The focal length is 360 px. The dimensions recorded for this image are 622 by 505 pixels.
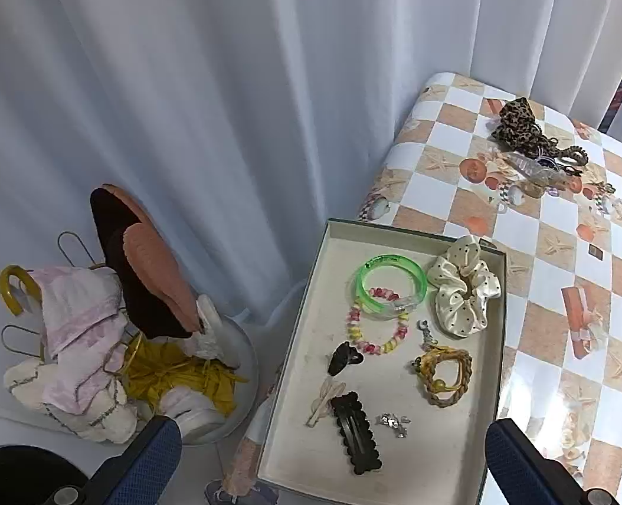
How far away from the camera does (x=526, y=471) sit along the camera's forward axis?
0.070 m

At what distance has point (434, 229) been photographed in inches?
17.23

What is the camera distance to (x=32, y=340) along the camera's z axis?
0.523 meters

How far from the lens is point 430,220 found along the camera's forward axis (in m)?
0.446

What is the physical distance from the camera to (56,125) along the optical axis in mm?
414

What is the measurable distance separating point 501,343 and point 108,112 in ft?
1.832

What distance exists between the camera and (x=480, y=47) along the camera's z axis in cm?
56.6

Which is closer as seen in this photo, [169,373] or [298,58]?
[298,58]

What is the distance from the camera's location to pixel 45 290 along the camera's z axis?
0.455m

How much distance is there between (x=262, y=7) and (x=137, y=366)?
34.60 inches

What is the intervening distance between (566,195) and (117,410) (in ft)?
2.451

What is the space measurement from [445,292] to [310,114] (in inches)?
14.42

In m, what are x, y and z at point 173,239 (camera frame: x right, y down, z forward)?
(-0.265, -0.032, 0.669)

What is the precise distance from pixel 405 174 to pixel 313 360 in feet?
0.938

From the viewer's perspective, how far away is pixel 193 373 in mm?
835

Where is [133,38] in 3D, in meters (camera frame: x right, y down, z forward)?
(-0.212, -0.267, 0.344)

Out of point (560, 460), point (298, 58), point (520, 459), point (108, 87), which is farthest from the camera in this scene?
point (298, 58)

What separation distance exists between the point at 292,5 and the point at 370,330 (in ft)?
1.380

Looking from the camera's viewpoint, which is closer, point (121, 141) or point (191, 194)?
point (121, 141)

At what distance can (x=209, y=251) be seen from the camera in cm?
70.4

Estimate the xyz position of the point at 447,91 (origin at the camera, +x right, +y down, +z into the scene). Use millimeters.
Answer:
(243, -308, 598)

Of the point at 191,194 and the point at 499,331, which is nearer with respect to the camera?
the point at 499,331

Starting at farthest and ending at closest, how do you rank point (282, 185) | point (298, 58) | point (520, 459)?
1. point (282, 185)
2. point (298, 58)
3. point (520, 459)
